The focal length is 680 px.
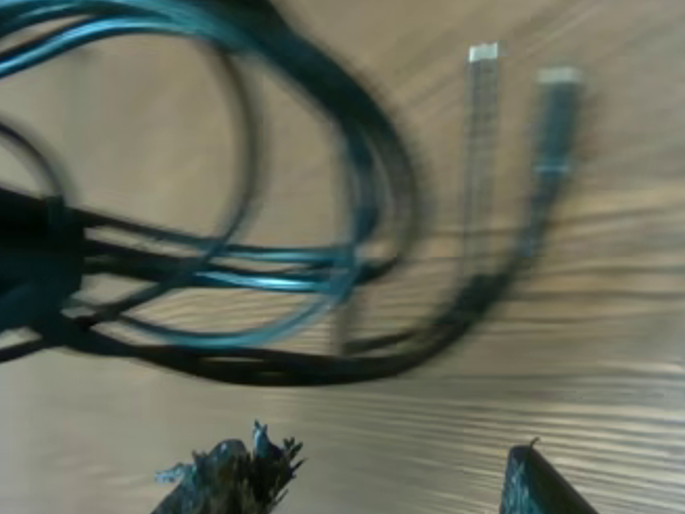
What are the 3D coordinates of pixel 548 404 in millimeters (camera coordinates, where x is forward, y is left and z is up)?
(279, -86, -61)

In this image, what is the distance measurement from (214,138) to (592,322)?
1.356 ft

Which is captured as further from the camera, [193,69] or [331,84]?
[193,69]

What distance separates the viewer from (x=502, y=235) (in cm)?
31.0

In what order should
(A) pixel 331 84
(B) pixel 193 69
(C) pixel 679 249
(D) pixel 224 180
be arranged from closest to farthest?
(A) pixel 331 84 < (C) pixel 679 249 < (D) pixel 224 180 < (B) pixel 193 69

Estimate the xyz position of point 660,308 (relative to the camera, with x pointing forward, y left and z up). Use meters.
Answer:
(0.242, -0.117, -0.019)

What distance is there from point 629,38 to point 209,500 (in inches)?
10.15

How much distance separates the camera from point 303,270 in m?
0.19

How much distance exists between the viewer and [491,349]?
30.7 cm

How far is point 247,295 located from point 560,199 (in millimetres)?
280

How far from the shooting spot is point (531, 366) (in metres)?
0.29

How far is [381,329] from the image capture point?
37.5 centimetres

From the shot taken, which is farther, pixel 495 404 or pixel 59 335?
pixel 495 404

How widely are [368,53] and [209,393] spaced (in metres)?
0.29

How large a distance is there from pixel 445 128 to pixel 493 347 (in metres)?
0.12

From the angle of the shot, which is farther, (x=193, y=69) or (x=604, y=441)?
(x=193, y=69)

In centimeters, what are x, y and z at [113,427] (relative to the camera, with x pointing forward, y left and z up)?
(70.8, 22.8, -17.1)

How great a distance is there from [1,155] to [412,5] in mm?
748

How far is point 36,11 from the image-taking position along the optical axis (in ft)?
0.42

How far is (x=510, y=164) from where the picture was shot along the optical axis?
12.20 inches

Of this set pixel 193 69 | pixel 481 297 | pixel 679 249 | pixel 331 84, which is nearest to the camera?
pixel 331 84

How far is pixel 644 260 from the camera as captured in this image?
0.819ft

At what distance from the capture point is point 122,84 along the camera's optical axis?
33.52 inches
